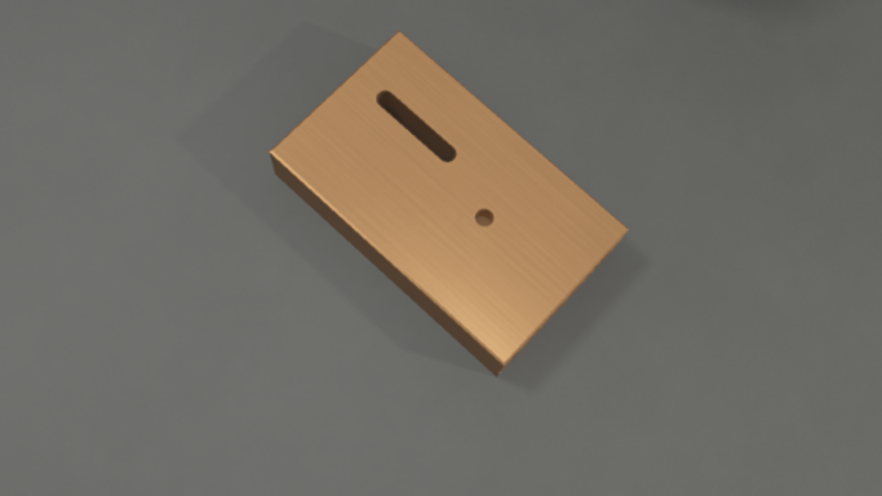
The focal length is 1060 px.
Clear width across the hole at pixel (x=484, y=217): 5 mm
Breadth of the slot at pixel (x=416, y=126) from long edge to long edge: 5 mm
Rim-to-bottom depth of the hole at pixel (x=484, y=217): 6 mm
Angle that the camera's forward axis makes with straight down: 17 degrees
